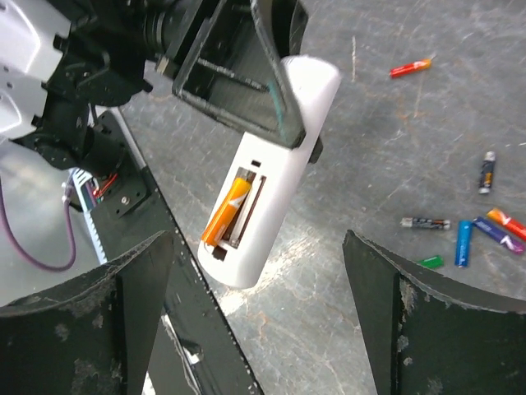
The purple-blue battery at pixel x=464, y=225 lies to the gripper's right.
Taken left-right from the claw, the orange battery at pixel x=240, y=189 is located 1 centimetre left.
The side offset from the fingertips to the red-orange battery at pixel x=496, y=214 works out to 22 centimetres right.
In the gripper's forward direction, the gap from the tips to the red-orange battery at pixel x=496, y=214 measures 9 centimetres.
